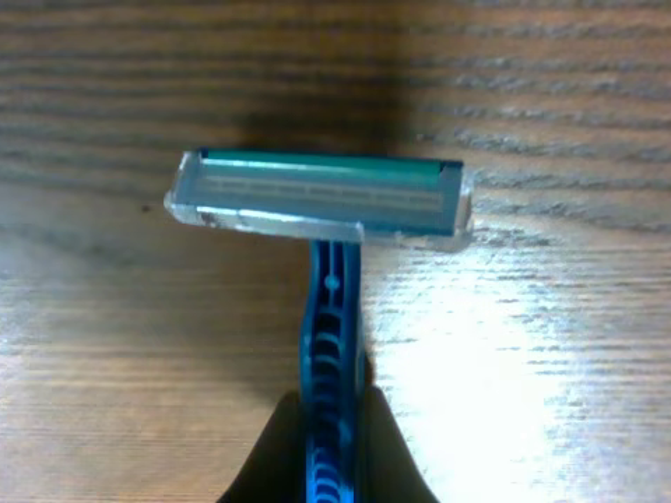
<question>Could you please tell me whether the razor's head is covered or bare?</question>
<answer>Covered by a clear cap</answer>
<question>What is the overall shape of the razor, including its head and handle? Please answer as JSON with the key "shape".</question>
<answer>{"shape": "T-shaped"}</answer>
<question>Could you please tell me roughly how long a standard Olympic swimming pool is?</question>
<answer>A standard Olympic swimming pool is 50 metres long.</answer>
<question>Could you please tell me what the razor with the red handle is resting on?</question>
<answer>The razor's handle is actually blue, and it appears to be over a wood-grained surface.</answer>
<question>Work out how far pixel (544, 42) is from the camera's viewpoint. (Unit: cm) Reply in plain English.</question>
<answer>The estimated depth of pixel (544, 42) from the camera is 7.1cm.</answer>
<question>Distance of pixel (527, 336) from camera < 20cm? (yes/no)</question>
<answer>Yes.</answer>
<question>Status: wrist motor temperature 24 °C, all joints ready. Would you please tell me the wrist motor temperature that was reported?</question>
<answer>24 °C</answer>
